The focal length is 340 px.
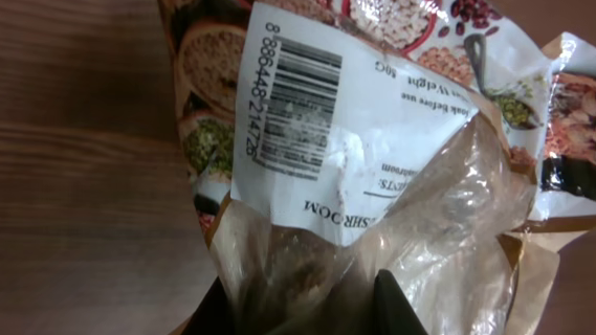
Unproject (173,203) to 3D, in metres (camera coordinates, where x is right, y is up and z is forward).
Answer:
(-0.095, -0.027, 0.256)

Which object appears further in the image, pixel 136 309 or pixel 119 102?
pixel 136 309

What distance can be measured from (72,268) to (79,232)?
2.8 cm

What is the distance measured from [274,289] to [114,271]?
0.234m

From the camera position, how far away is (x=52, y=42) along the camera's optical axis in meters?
0.212

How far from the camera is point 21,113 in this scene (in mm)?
214

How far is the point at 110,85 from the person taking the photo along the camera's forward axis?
227 mm

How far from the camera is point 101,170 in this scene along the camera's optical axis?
0.772 ft

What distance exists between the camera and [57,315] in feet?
0.806

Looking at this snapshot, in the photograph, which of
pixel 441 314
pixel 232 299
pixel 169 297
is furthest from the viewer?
pixel 169 297

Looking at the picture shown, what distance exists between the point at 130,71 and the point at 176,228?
11.9 centimetres

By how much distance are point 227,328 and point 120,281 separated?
237mm

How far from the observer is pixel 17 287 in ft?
0.765

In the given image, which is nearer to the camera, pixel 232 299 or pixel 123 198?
pixel 232 299

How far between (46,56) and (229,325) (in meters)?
0.233

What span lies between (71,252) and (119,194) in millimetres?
55

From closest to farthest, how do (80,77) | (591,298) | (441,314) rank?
1. (441,314)
2. (80,77)
3. (591,298)

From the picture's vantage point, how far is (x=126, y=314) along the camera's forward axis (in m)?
0.262

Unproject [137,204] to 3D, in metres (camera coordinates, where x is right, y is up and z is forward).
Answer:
(-0.118, -0.027, 0.248)

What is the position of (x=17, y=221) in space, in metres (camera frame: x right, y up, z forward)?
(-0.191, -0.037, 0.225)

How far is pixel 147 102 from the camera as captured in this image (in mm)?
236

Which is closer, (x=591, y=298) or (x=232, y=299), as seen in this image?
(x=232, y=299)

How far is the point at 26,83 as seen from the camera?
0.212m
